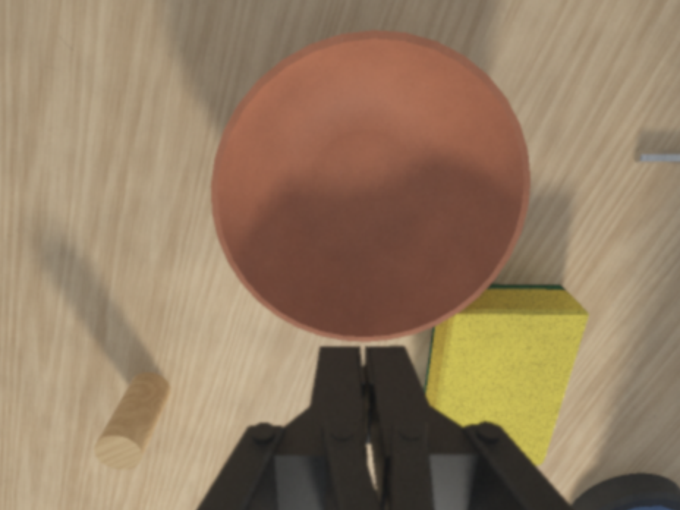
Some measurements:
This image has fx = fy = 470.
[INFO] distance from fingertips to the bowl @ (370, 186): 15 cm
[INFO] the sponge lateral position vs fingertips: 9 cm right
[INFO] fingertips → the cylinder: 19 cm
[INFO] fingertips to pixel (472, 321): 15 cm
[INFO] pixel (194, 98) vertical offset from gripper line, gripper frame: 5 cm up
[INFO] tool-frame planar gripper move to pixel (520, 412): 11 cm right, 12 cm down
